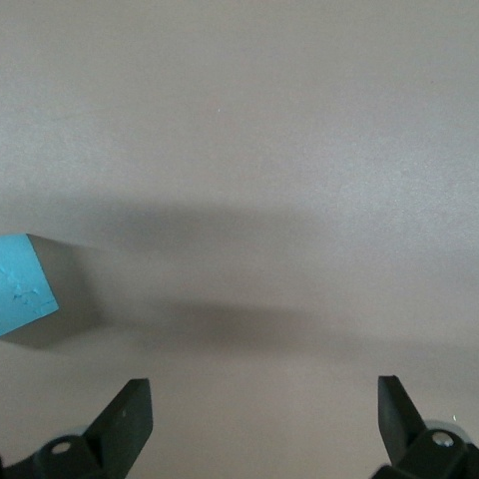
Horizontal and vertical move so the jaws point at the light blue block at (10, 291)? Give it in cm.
Left: 16.3 cm, up: 1.9 cm
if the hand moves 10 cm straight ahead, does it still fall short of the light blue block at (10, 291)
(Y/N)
N
